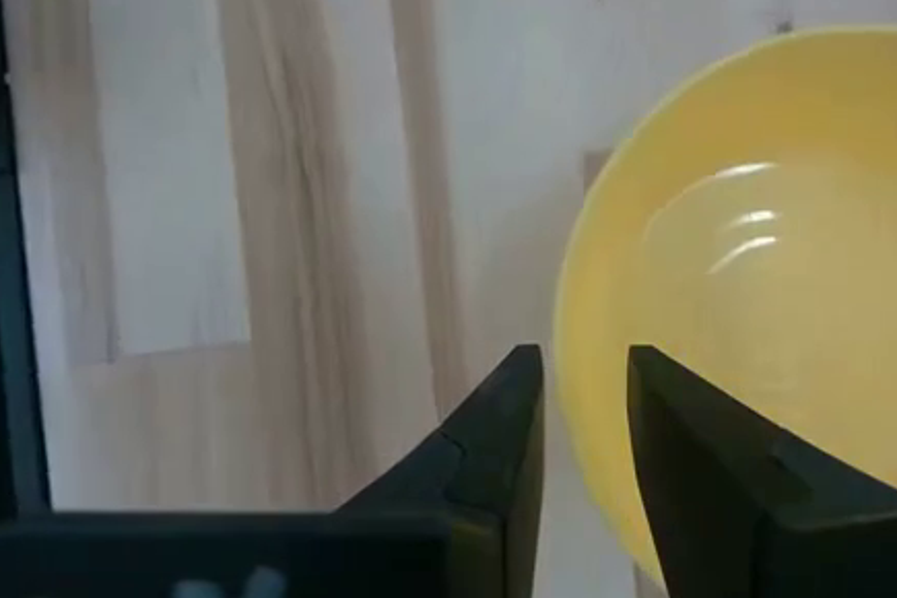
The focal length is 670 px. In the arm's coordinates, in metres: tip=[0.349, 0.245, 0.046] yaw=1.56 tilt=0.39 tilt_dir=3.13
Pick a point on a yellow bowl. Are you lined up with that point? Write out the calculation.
Yellow bowl: at (873, 236)
Going straight down, the gripper lands at: (576, 353)
Error right in the image ≈ 0.078 m
Error up in the image ≈ 0.024 m
Image right, in the arm's axes = (cos(yaw), sin(yaw)) = (cos(1.56), sin(1.56)) = (0.011, 1.000)
Image up, in the arm's axes = (-sin(yaw), cos(yaw)) = (-1.000, 0.011)
Move = error right × image right + error up × image up = 0.078 × (0.011, 1.000) + 0.024 × (-1.000, 0.011) = (-0.023, 0.078) m
New position = tip + move = (0.349, 0.245) + (-0.023, 0.078) = (0.326, 0.323) m
Distance to move = √((-0.023)² + 0.078²) = 0.081 m
Lined up (within 0.02 m)? 0.081 ≥ 0.02, so no
